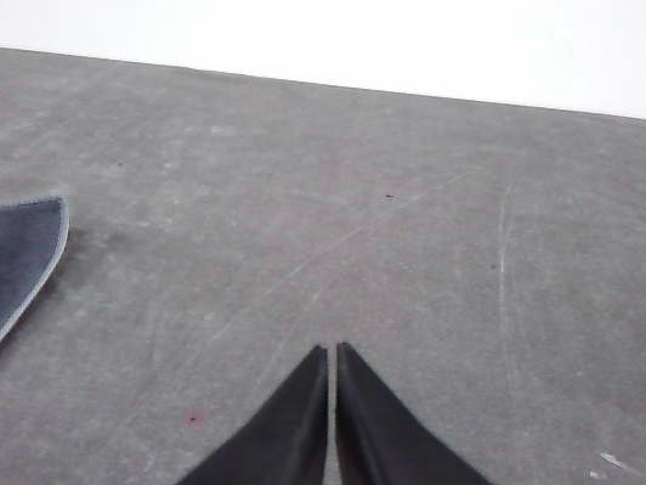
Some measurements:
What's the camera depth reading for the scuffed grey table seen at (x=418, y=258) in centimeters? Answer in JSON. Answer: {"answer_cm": 38.2}
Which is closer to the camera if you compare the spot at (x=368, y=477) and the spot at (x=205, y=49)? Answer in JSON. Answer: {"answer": "spot at (x=368, y=477)"}
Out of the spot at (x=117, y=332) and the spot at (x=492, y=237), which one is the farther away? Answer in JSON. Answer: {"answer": "spot at (x=492, y=237)"}
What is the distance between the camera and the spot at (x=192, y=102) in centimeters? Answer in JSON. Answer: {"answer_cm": 60.0}
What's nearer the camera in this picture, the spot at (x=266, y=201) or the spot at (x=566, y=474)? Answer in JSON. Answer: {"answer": "spot at (x=566, y=474)"}
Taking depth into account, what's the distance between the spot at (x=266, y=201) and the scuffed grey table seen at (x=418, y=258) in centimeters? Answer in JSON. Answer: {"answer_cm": 12.9}
